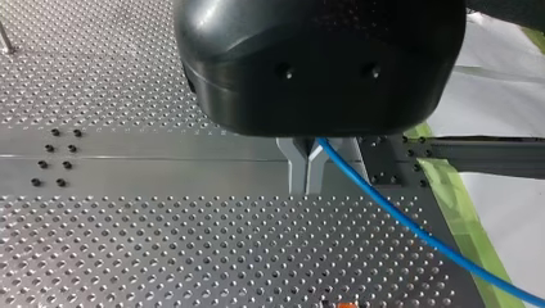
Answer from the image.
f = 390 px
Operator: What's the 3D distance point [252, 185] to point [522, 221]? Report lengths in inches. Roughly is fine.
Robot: 15
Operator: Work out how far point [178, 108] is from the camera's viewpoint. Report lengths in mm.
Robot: 622
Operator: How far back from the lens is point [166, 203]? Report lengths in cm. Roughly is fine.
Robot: 51
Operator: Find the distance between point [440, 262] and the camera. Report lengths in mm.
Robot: 495
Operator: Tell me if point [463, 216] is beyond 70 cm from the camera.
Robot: No.
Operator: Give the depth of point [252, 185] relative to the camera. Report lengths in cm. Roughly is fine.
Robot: 54
